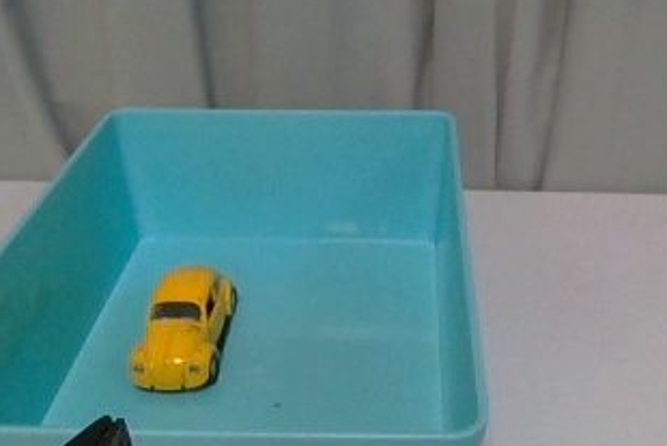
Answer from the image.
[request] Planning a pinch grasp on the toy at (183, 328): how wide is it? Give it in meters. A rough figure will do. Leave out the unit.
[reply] 0.04
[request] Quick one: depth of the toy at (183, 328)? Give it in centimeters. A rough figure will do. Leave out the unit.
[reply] 47
